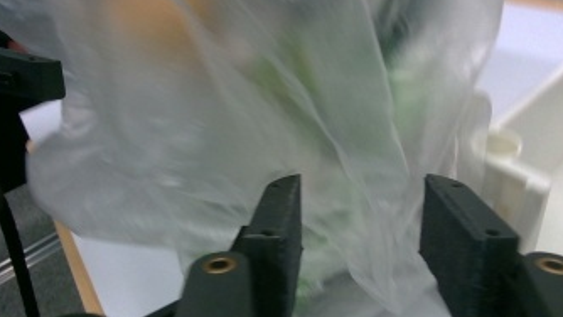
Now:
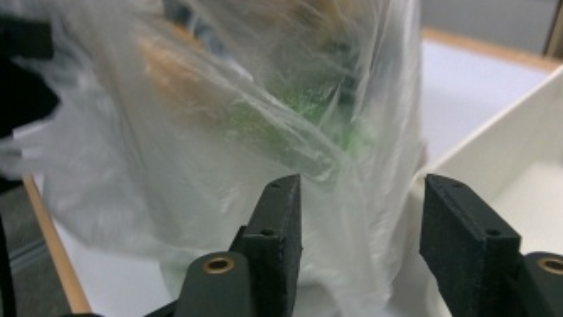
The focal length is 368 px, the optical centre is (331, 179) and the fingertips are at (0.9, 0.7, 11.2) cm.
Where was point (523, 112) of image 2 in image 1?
out of view
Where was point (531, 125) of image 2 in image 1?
out of view
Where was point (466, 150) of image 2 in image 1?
[533, 106]
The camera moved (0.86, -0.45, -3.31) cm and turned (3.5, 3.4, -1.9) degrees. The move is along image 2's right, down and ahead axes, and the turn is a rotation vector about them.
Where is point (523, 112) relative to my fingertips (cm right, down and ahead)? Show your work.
Match in image 1: out of view, so can't triangulate
Estimated depth ~ 24.2 cm
Right of the camera = (x - centre x) * depth / focal length = (523 - 331) * 24.2 / 368 = 12.6 cm
Down from the camera = (y - centre y) * depth / focal length = (112 - 179) * 24.2 / 368 = -4.4 cm
Offset = (right, down, depth) - fingertips = (12.6, -4.4, 24.2) - (0.9, 0.7, 11.2) = (11.7, -5.1, 13.0) cm
Would the fingertips close on that exact spot? no
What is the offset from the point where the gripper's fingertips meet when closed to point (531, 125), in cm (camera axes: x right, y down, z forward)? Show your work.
Match in image 1: out of view, so can't triangulate
Estimated depth ~ 26.3 cm
Right of the camera ~ 14.5 cm
Down from the camera ~ -3.9 cm
Offset = (right, down, depth) - fingertips = (14.5, -3.9, 26.3) - (0.9, 0.7, 11.2) = (13.6, -4.6, 15.1) cm
Would the fingertips close on that exact spot? no
